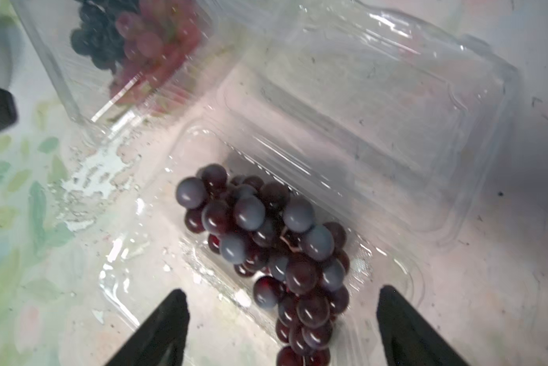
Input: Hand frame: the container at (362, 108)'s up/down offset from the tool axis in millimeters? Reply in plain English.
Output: Offset is 20mm up.
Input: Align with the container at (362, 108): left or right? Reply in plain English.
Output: Right for the container at (362, 108).
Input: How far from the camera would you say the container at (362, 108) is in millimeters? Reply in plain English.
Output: It's roughly 206mm from the lens.
